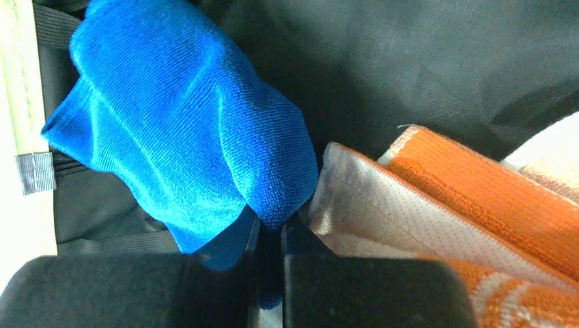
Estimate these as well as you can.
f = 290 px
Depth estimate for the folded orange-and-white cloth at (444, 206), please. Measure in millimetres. The camera is 105 mm from the folded orange-and-white cloth at (444, 206).
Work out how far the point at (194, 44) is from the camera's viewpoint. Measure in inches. About 4.9 in from the camera.
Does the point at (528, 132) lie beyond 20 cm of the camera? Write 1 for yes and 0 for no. 0
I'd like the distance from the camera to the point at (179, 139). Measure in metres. The point at (179, 139) sits about 0.131 m away.
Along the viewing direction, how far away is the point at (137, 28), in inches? The depth is 5.1 in.
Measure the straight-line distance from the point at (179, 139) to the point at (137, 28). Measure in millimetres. That's roughly 52 mm.
